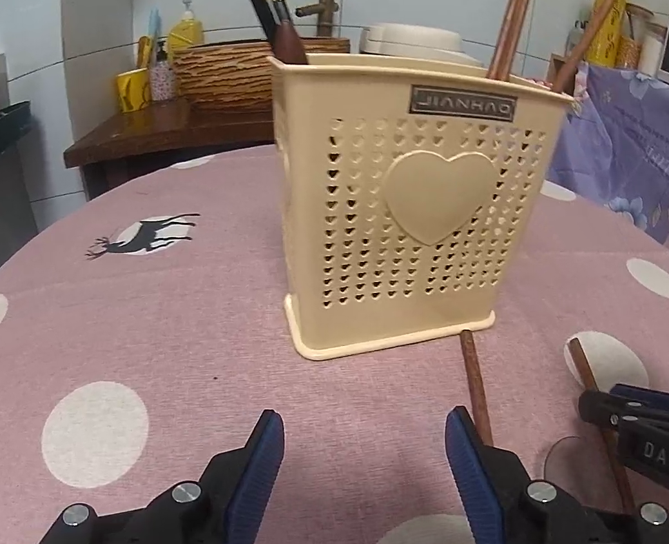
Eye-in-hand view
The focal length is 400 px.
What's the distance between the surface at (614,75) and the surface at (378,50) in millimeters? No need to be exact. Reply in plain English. ~698 mm
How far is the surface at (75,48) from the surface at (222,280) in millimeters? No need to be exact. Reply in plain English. The distance is about 753 mm.
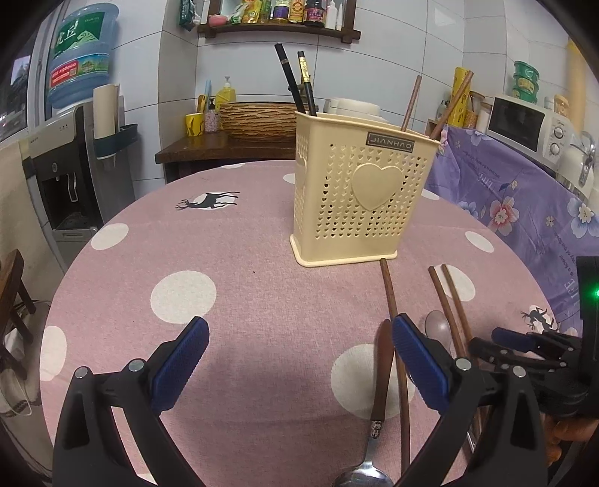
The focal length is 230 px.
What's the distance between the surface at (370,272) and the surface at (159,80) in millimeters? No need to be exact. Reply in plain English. ~891 mm
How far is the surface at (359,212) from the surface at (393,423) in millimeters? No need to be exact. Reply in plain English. The distance is about 192 mm.
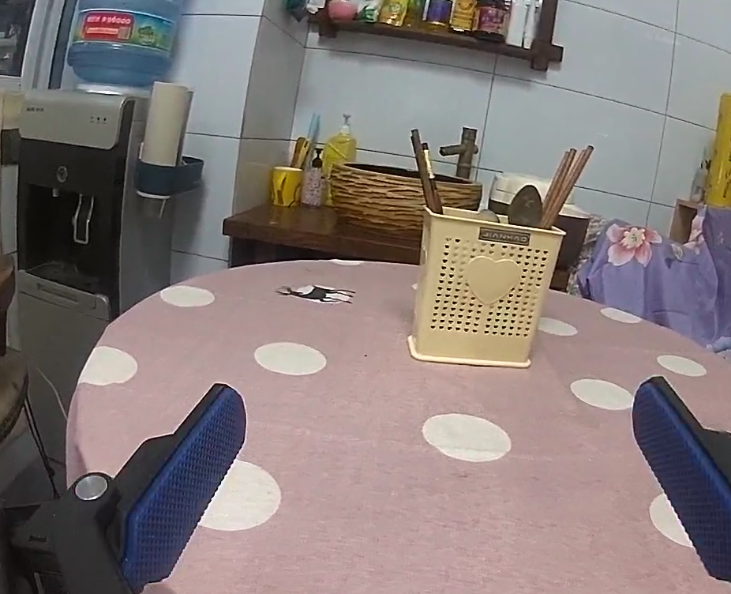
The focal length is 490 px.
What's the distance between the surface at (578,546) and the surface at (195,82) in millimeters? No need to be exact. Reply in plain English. ~1182 mm
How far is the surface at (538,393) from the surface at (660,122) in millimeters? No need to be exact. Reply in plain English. The distance is about 1312 mm.
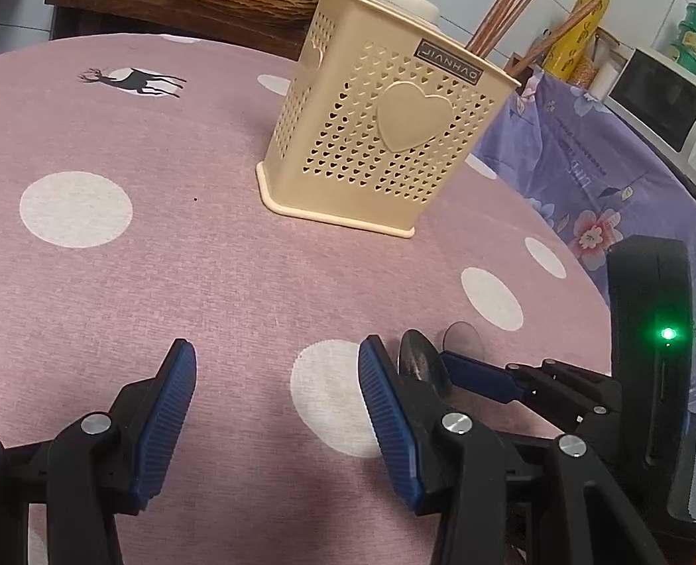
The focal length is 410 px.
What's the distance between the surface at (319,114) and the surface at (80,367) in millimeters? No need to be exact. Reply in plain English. ~189 mm
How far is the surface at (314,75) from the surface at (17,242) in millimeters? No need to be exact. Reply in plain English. The distance is about 195 mm.
